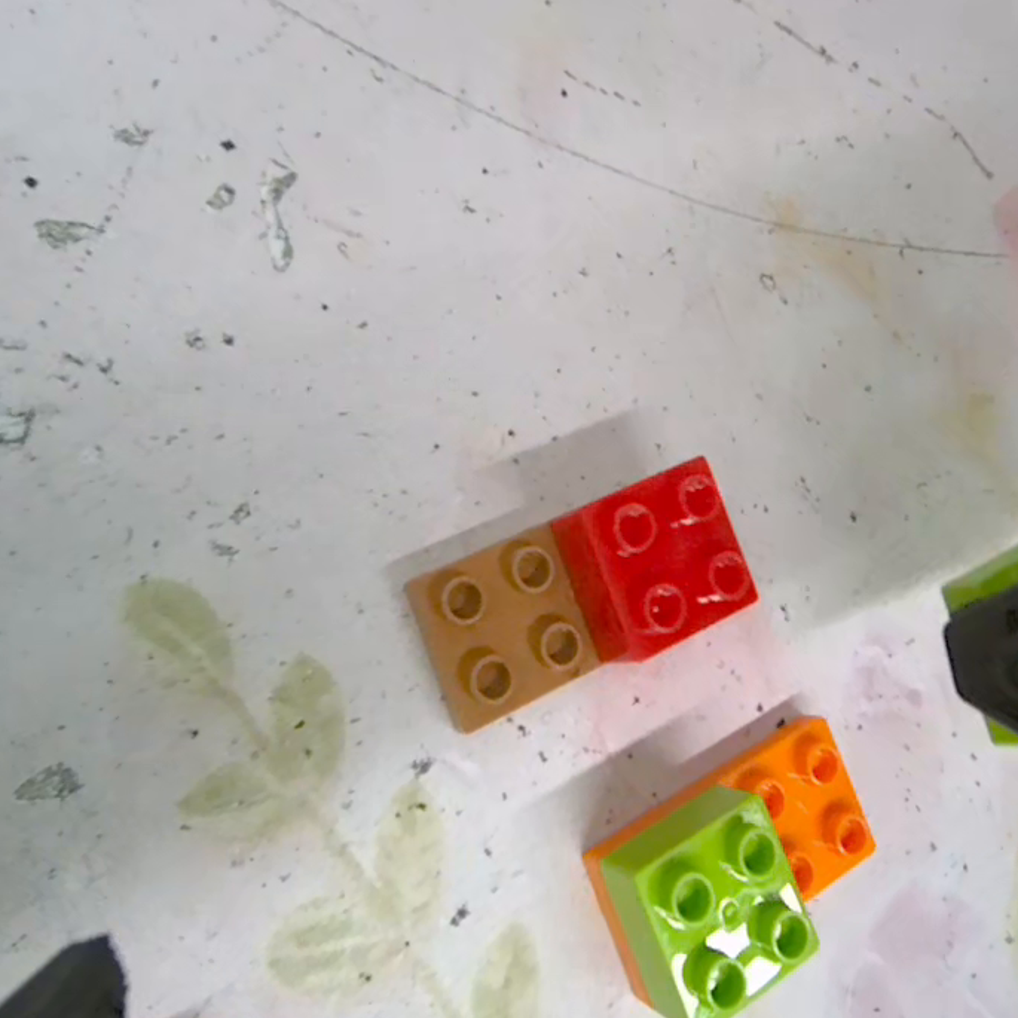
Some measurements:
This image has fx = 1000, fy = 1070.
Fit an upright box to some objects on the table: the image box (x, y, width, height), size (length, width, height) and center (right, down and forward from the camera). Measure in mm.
1. red toy brick: [553, 458, 205, 203], [34, 31, 33], [28, 10, 217] mm

